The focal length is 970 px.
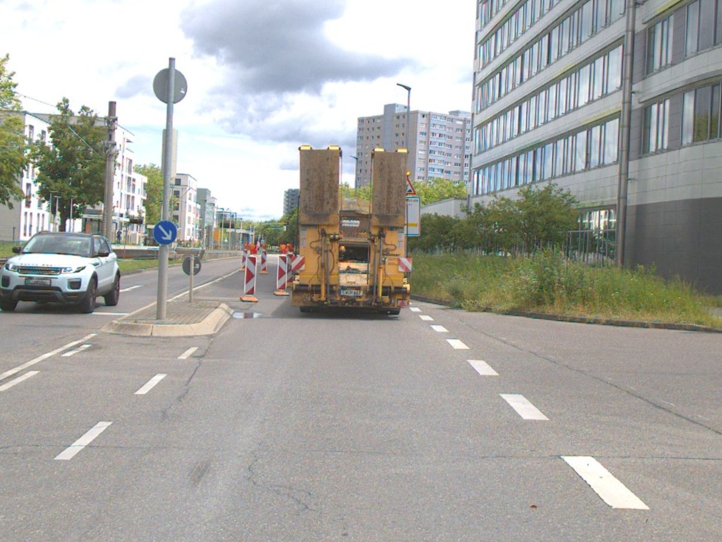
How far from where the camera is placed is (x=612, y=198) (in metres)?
45.8

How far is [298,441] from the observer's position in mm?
7680

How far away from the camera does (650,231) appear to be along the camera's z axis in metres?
40.8

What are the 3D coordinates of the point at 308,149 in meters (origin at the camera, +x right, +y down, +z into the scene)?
(-1.09, -2.39, 19.97)

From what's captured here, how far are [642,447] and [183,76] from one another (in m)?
11.6

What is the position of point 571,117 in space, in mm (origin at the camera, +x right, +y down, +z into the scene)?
(11513, -8013, 53087)

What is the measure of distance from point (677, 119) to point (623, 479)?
112 feet

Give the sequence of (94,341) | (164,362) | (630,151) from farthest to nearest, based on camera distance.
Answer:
(630,151), (94,341), (164,362)

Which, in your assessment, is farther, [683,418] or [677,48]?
[677,48]

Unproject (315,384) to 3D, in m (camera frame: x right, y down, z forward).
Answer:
(-0.51, 1.20, 10.82)

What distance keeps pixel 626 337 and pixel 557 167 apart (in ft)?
129

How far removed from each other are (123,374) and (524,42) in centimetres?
5753

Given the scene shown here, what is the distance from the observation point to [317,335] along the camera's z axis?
1679 centimetres

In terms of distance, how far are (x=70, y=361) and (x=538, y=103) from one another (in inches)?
2021

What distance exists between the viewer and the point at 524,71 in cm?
6471

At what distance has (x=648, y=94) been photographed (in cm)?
4173

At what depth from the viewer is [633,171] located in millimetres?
43158

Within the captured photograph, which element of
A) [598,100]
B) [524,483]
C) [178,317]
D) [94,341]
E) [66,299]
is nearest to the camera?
[524,483]

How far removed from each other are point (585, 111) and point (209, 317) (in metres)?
36.8

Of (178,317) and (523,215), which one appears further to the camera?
(523,215)

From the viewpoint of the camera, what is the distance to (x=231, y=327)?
17856 millimetres

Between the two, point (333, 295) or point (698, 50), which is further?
point (698, 50)

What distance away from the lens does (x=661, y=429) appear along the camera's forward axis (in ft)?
28.4
